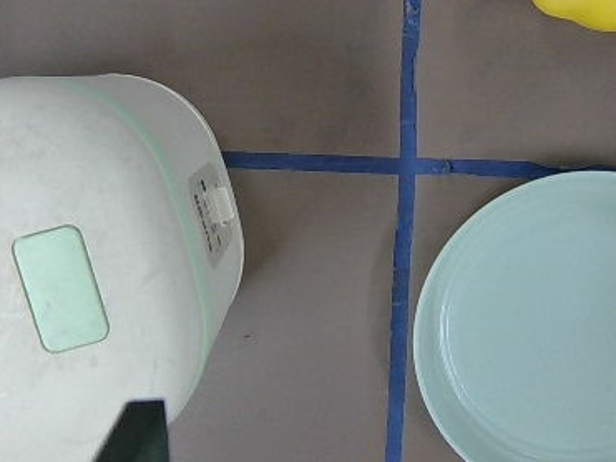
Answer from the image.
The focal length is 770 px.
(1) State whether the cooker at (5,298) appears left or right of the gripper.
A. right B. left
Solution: B
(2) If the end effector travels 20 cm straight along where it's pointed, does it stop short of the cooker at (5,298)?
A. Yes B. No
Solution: B
